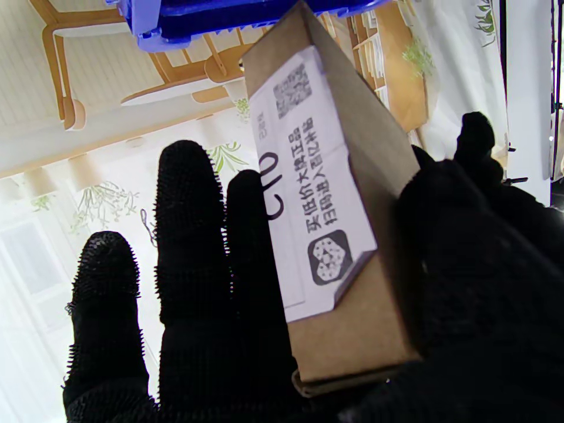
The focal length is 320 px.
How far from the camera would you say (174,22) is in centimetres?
20.5

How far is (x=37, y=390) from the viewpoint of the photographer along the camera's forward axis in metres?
0.419

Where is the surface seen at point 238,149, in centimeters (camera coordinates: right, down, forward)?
(-7.9, -11.1, 58.0)

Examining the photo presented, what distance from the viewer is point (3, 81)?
439mm

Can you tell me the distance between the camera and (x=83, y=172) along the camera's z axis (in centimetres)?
47.4

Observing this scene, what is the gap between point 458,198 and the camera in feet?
0.244

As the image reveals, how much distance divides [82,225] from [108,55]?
0.896 feet

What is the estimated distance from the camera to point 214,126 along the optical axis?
1.859 ft

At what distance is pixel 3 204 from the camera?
0.428 meters

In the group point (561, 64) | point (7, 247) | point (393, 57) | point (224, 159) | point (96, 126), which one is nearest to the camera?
point (7, 247)

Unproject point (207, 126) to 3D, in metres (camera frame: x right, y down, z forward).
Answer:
(-0.131, -0.149, 0.561)

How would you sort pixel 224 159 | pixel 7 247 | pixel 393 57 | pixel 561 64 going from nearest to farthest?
1. pixel 7 247
2. pixel 224 159
3. pixel 393 57
4. pixel 561 64

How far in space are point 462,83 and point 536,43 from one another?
1.126 m

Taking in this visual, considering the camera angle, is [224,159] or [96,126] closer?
[96,126]

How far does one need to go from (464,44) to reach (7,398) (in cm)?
136.1

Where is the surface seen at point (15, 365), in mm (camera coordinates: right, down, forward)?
(-350, 202, 411)

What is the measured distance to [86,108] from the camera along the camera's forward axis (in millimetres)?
486

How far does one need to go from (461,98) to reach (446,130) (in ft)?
0.455

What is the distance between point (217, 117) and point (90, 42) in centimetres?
22.3

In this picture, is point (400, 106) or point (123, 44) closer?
point (123, 44)

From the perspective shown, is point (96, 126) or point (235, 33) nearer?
point (96, 126)

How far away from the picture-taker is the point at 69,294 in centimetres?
44.9

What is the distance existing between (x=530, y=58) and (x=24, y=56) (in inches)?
87.12
